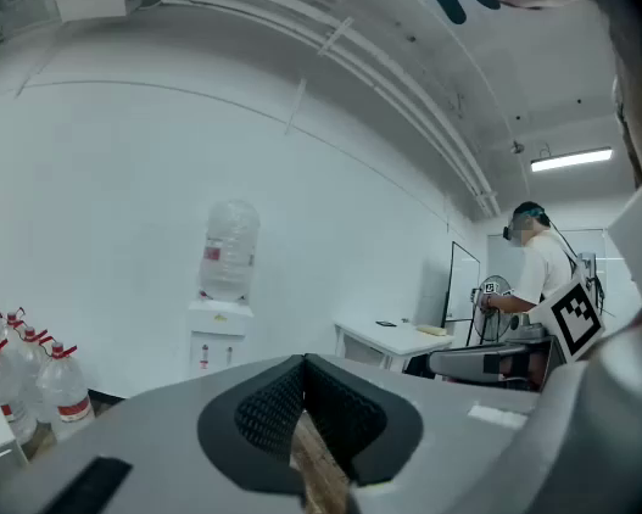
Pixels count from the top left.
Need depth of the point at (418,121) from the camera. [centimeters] 162.3
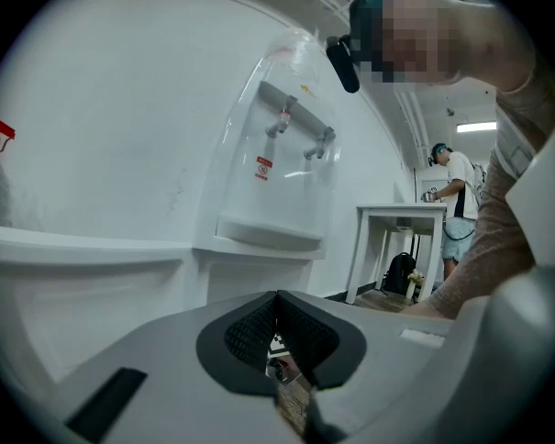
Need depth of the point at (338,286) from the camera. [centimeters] 91.3
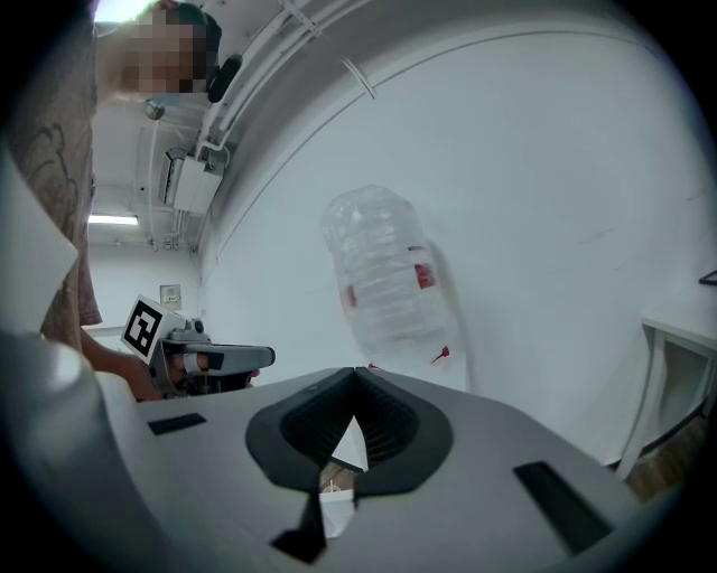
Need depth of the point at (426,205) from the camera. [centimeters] 55.0
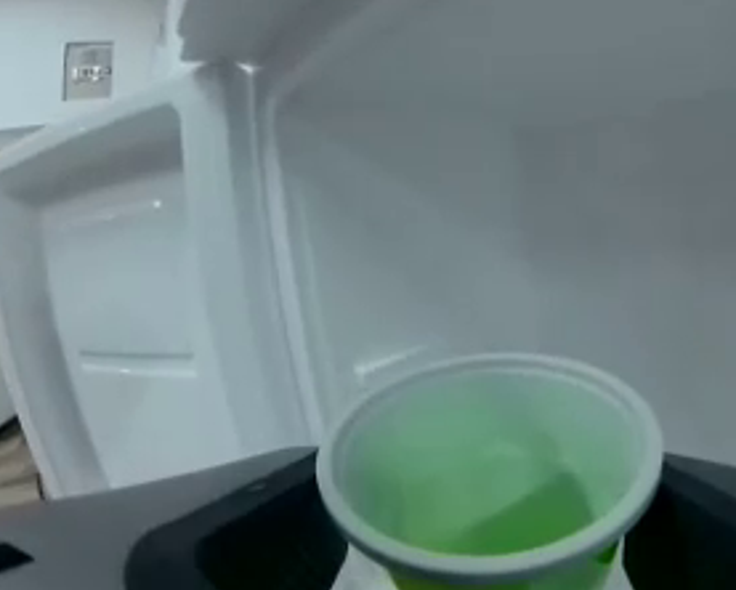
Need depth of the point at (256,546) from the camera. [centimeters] 7.1
